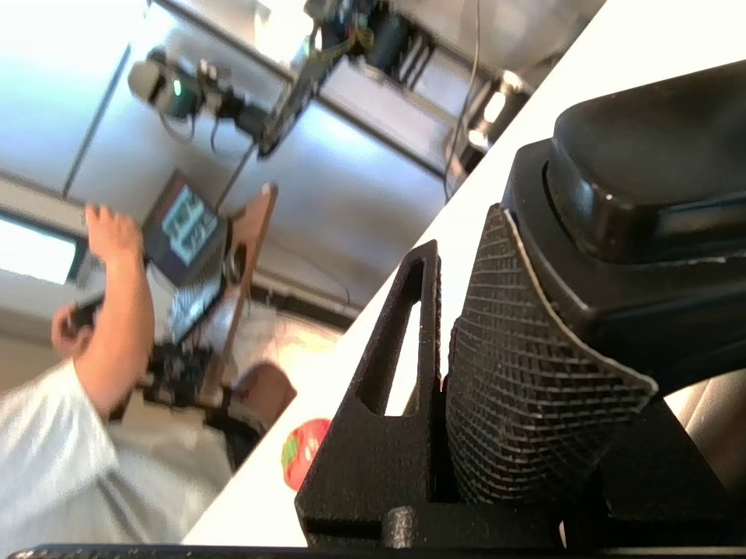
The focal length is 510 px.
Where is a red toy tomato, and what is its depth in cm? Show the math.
Pixel: (306, 437)
Opposite edges: (285, 480), (314, 419)
Size in the image = √((314 − 285)² + (480 − 419)²) = 68 px
True size ≈ 5.9 cm
Depth = focal length × true size ÷ size in the image = 510 × 5.9 ÷ 68 = 44.2 cm
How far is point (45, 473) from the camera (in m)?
0.756
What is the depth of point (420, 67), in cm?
123.4
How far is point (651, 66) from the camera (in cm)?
39.1
